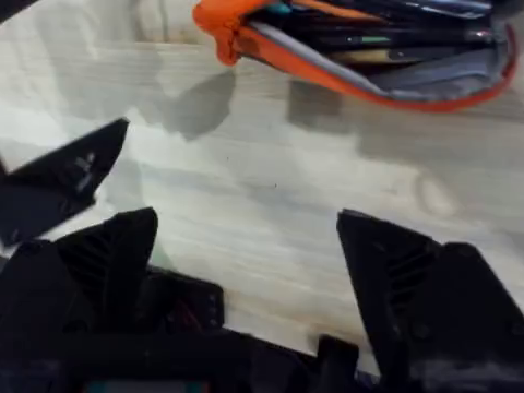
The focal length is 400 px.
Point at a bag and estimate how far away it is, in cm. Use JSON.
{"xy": [370, 67], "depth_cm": 30.5}
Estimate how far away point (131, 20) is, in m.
0.41
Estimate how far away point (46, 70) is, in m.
0.48
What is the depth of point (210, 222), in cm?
47.6
